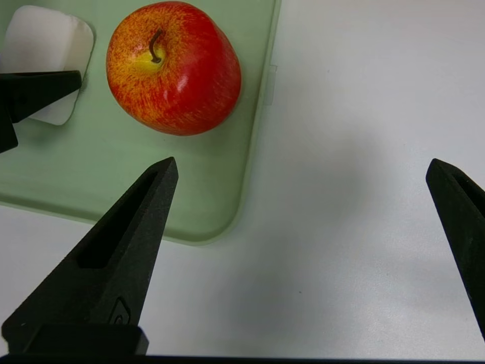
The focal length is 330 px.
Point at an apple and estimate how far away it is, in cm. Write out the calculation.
Location: (174, 68)
Edges: (119, 104), (226, 36)
Size in the image = sqrt((226 - 119)^2 + (104 - 36)^2) = 127 px
Real size ≈ 7.5 cm
Distance from the camera = focal length * real size / size in the image = 330 * 7.5 / 127 = 19.5 cm
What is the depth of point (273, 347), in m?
0.225
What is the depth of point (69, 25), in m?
0.248
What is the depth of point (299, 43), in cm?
24.4
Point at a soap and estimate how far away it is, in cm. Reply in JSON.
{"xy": [44, 37], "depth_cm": 25.1}
